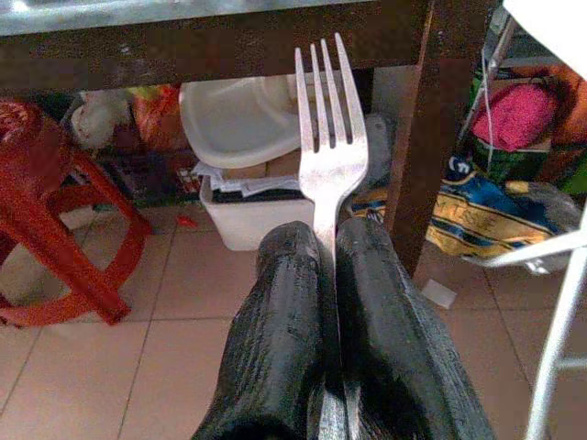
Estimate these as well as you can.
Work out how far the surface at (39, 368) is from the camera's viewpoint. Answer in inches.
Approximately 34.4 in
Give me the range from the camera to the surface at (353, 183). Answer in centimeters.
Approximately 11.1 cm
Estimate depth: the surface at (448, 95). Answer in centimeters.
Approximately 41.9 cm
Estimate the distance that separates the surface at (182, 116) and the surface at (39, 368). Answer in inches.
Approximately 27.3 in
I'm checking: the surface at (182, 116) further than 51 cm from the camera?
Yep
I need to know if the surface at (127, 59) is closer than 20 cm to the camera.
Nope
